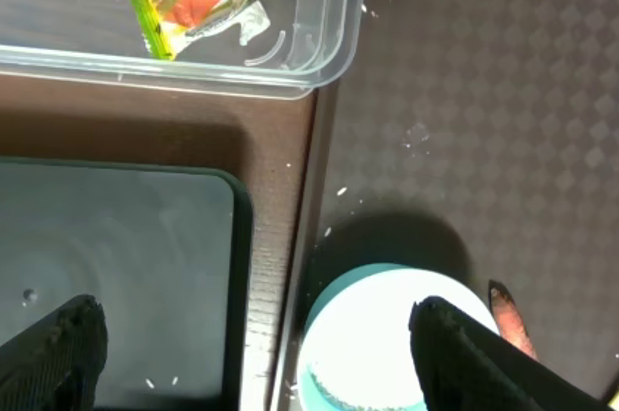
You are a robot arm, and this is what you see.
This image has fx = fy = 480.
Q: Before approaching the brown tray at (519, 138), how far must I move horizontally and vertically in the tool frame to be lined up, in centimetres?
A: Right: 17.3 centimetres; down: 5.7 centimetres.
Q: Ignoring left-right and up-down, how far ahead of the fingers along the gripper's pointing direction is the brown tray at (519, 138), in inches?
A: 8.5 inches.
